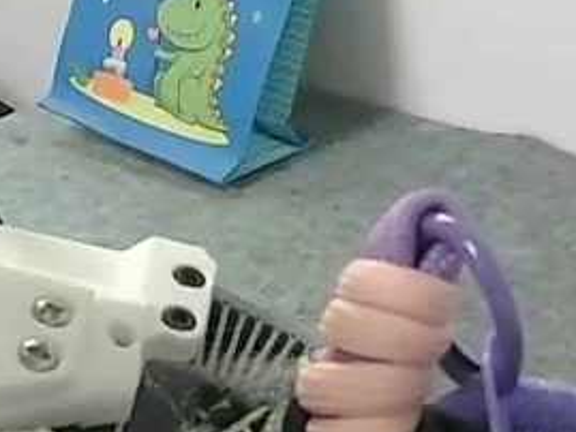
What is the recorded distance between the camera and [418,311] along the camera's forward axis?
0.13 meters

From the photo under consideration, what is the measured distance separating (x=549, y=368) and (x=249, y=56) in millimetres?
287

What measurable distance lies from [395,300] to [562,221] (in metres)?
0.43

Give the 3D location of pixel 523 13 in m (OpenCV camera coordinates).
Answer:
(0.143, -0.124, 0.579)

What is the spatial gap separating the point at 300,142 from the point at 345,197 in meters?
0.07

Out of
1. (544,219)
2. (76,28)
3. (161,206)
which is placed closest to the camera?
(544,219)

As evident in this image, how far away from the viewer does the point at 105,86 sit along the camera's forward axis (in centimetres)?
68.4

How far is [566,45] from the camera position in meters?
0.57

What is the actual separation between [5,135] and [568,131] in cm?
39.9

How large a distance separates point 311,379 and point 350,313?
0.034 feet

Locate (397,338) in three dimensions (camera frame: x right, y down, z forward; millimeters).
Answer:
(14, 16, 125)

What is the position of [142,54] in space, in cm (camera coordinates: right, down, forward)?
(-9.4, -10.6, 66.6)

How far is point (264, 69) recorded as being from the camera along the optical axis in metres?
0.61

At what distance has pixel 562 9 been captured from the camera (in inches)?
22.03

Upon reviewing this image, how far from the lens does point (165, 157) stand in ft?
2.11

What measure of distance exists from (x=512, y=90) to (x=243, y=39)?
17.4 cm

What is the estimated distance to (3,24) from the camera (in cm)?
98.0

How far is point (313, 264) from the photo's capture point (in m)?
0.53

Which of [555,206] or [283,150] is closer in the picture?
[555,206]

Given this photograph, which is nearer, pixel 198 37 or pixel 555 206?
pixel 555 206

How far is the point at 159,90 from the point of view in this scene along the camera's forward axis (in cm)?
65.5

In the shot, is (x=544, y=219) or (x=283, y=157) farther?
(x=283, y=157)

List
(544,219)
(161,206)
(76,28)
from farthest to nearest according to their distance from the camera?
(76,28) → (161,206) → (544,219)
